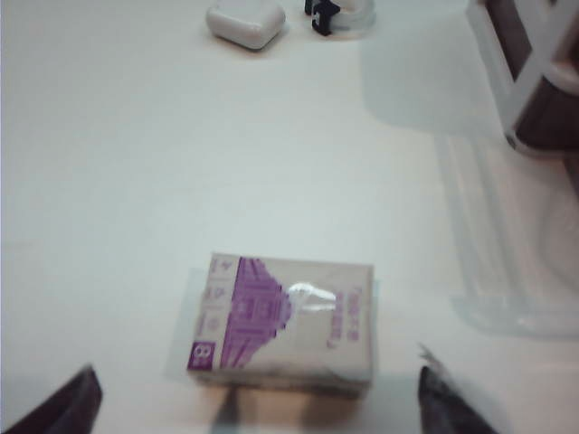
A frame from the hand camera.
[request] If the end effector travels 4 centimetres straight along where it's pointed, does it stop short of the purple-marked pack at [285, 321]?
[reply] Yes
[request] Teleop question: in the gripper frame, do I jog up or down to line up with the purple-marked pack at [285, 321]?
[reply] Down
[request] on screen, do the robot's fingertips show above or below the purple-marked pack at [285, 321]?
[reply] Below
